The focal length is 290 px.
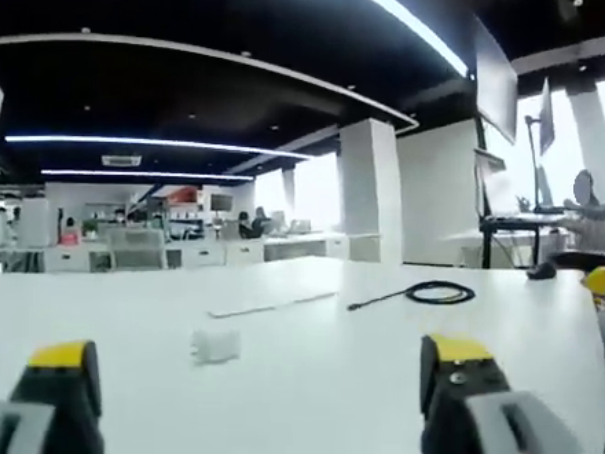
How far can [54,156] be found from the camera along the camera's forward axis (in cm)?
411.4

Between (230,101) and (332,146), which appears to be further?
(332,146)

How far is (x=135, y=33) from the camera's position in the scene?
2.015 meters

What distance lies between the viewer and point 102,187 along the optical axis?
189.26 inches

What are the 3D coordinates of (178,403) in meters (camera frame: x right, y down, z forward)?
(-0.109, 0.171, 0.219)

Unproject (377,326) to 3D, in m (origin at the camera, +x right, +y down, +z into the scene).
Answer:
(0.124, 0.159, 0.436)

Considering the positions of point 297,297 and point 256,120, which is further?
point 256,120

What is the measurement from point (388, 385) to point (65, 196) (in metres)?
6.382

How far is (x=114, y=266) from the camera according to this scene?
1.864 metres

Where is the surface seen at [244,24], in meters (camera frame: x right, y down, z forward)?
(-0.497, -1.984, 2.296)

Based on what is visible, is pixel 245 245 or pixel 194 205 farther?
pixel 194 205

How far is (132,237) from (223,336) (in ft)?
6.354

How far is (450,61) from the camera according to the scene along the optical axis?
254.1cm

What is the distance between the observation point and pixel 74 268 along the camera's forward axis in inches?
68.08

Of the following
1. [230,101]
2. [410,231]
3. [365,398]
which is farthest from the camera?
[410,231]

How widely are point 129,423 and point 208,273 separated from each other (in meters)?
0.847

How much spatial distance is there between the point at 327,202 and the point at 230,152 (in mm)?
2349

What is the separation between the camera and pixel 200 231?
5.945 metres

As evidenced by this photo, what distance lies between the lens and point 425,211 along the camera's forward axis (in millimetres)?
5356

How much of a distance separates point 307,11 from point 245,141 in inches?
137.99

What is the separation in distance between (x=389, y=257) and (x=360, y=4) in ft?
12.331

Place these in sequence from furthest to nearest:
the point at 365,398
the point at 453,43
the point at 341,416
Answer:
the point at 453,43
the point at 365,398
the point at 341,416

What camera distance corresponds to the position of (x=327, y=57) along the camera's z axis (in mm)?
3044
